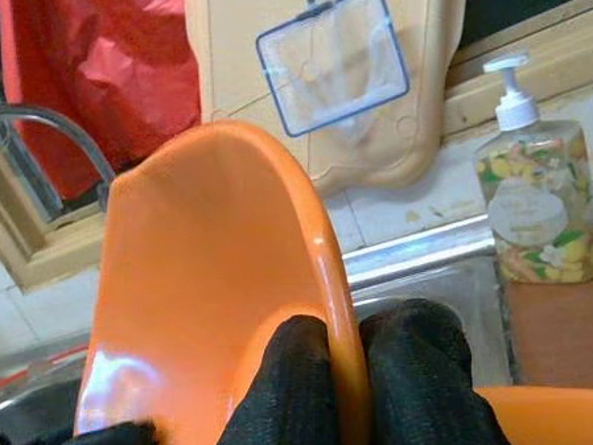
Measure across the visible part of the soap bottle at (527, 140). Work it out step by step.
Physical span: about 18.0 cm
Edge pixels: (510, 54), (556, 282)
Span in the image = sqrt((556 - 510)^2 + (282 - 54)^2) = 233 px
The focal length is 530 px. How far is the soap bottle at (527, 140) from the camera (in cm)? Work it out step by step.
Distance from the camera = focal length * physical span / span in the image = 530 * 18.0 / 233 = 40.9 cm
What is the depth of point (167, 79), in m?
0.632
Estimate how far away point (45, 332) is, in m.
0.840
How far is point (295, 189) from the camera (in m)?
0.097
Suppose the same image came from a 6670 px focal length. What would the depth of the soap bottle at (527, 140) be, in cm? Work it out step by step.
Distance from the camera = focal length * physical span / span in the image = 6670 * 18.0 / 233 = 515.3 cm
